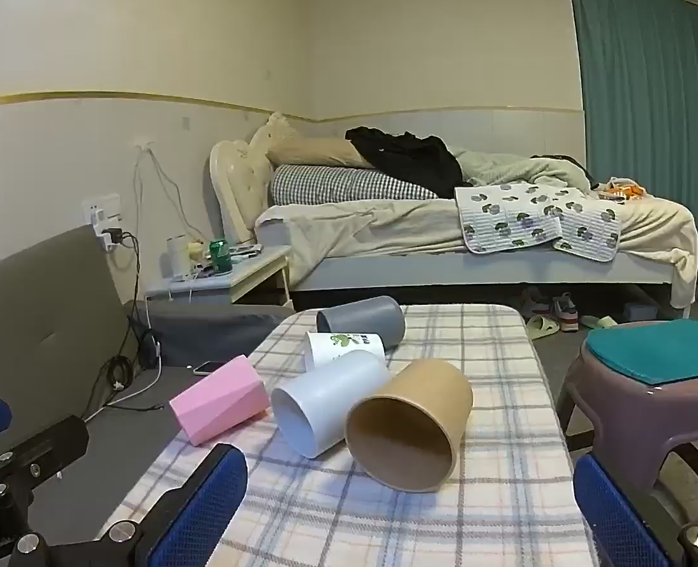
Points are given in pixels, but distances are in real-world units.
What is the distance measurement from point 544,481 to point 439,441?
0.320 ft

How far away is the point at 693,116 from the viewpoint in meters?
2.122

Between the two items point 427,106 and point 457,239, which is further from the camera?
point 427,106

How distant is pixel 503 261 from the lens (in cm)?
146.1

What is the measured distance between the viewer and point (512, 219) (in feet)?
4.667

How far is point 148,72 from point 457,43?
2271 millimetres

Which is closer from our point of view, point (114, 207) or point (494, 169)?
point (114, 207)

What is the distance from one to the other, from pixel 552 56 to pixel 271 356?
3082mm

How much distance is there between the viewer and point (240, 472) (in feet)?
0.322

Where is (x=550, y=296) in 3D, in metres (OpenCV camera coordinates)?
(0.944, 0.046, 1.687)

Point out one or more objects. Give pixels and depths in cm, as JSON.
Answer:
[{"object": "nightstand", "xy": [234, 277], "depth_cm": 121.1}, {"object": "bed", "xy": [391, 228], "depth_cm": 157.8}, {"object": "pink faceted cup", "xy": [219, 398], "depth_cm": 36.5}, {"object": "teal cushion", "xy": [665, 379], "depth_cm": 39.5}, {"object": "brown cup", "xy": [413, 427], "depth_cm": 33.9}, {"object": "grey cup", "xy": [363, 319], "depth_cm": 48.8}]

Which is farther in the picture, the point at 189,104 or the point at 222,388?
the point at 189,104

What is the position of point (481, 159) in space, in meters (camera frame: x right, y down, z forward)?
(0.710, -0.709, 2.038)

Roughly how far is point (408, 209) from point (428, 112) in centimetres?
161.1

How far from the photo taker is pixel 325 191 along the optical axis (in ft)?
5.853

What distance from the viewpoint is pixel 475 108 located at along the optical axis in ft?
8.720

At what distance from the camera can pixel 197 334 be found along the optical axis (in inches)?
39.07

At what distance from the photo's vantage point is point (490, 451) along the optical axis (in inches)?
11.71
